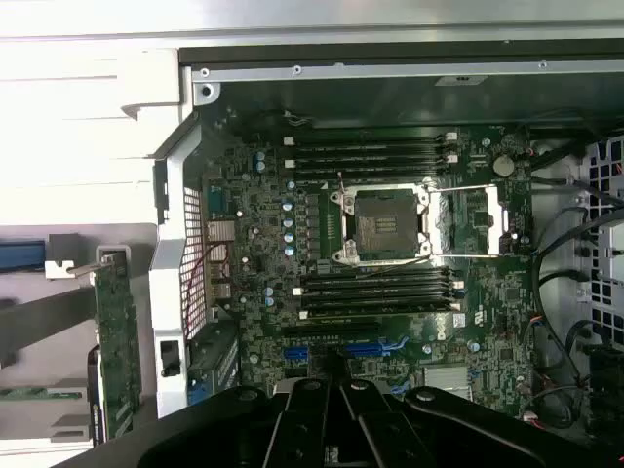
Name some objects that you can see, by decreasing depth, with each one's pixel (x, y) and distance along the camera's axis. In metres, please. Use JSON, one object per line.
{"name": "black cable", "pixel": [580, 277], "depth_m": 0.382}
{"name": "black cable", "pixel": [575, 147], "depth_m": 0.374}
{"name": "blue plastic part", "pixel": [398, 389], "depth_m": 0.365}
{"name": "blue plastic part", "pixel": [355, 349], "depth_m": 0.362}
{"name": "black cable", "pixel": [565, 401], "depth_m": 0.362}
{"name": "green computer motherboard", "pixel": [405, 253], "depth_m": 0.361}
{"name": "blue plastic part", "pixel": [292, 353], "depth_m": 0.361}
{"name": "black cable", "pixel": [575, 329], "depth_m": 0.356}
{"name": "black cable", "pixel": [604, 197], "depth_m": 0.350}
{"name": "black cable", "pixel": [584, 115], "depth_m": 0.341}
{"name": "black cable", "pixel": [614, 215], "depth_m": 0.299}
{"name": "blue plastic part", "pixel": [15, 255], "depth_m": 0.297}
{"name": "blue plastic part", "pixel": [200, 391], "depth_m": 0.244}

